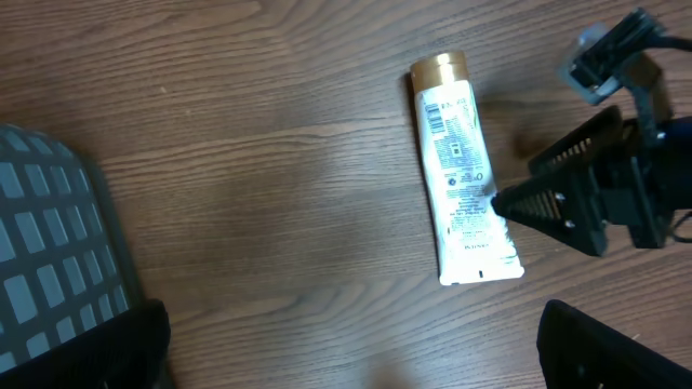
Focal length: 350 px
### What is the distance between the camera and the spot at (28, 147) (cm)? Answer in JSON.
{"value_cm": 23.4}

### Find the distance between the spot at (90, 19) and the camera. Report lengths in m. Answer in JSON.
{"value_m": 0.324}

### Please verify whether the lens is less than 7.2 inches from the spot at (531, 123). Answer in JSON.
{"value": false}

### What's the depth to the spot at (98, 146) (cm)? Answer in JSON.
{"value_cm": 33.3}

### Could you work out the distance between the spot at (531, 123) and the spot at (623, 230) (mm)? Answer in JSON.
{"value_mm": 147}

